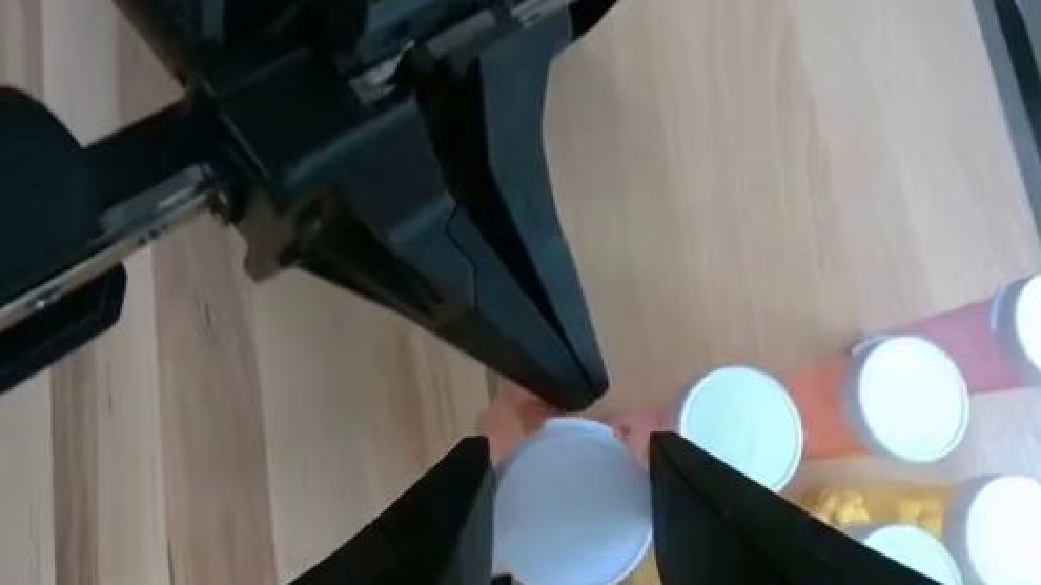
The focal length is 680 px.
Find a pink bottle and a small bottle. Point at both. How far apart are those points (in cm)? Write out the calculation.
Pink bottle: pixel (1029, 335), depth ≈ 14.9 cm
Small bottle: pixel (884, 398), depth ≈ 13.8 cm
Difference in the image plane ≈ 4.0 cm
Depth difference = 14.9 − 13.8 = 1.1 cm
Straight-line distance = √(difference in the image plane² + depth difference²) = √(4.0² + 1.1²) = 4.1 cm
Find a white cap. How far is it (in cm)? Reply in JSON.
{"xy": [575, 495], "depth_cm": 10.3}
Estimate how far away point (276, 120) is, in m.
0.103
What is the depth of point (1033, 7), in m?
1.626
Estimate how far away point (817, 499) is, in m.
0.194
